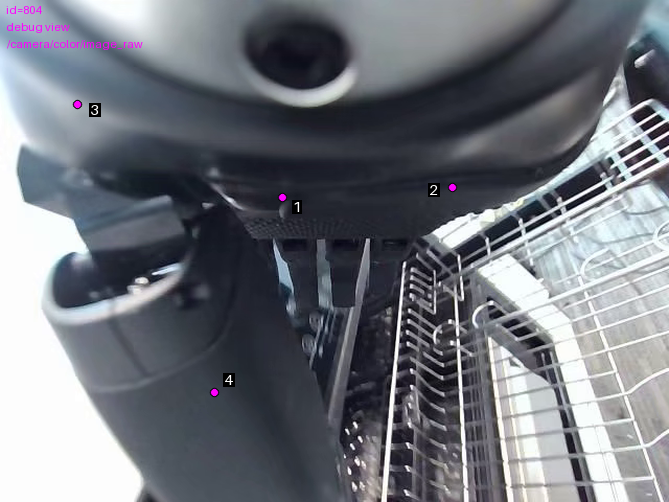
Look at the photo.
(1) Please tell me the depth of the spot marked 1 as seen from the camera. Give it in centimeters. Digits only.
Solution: 6
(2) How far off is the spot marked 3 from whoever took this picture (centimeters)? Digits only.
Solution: 4
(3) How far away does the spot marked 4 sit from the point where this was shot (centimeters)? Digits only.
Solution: 6
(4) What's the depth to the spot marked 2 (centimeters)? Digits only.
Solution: 6
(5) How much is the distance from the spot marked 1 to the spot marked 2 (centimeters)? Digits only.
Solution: 3
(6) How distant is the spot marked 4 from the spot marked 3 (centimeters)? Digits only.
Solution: 5
